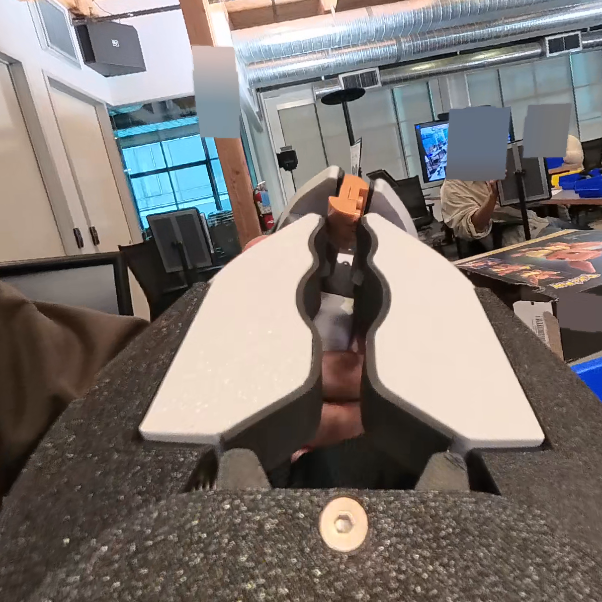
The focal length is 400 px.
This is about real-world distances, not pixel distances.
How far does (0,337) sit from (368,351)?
352 mm

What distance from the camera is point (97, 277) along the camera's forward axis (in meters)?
0.865

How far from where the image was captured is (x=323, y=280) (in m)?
0.224

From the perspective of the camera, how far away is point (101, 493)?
0.064 m

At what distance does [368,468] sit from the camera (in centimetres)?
21.3

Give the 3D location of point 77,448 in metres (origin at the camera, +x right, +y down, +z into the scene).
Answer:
(-0.033, 0.021, 0.069)

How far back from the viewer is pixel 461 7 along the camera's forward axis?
406.7 cm

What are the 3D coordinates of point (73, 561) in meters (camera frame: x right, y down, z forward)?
(-0.025, 0.029, 0.055)

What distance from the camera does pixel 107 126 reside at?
160.62 inches

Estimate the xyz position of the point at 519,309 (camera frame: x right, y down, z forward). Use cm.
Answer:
(25.0, 0.6, 43.3)

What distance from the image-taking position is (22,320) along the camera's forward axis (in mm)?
354

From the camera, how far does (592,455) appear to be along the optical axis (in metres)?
0.061

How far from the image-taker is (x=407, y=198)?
4.604 meters
